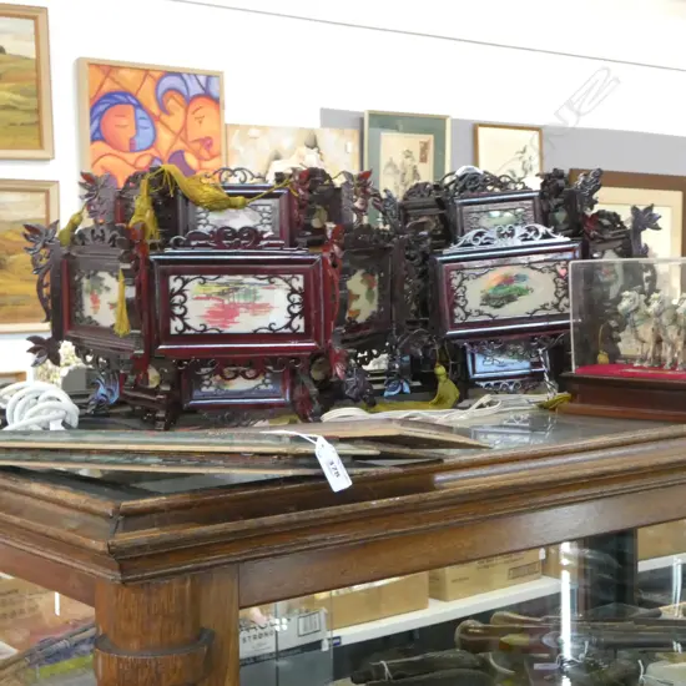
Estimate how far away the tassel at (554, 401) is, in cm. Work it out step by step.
Edge pixels: (539, 408), (569, 394)
True span ≈ 3.7 cm
Apparent span = √((569 - 539)² + (408 - 394)²) = 33 px
Focal length ≈ 1450 px
Distance from the camera = focal length × true span / apparent span = 1450 × 3.7 / 33 = 162.6 cm
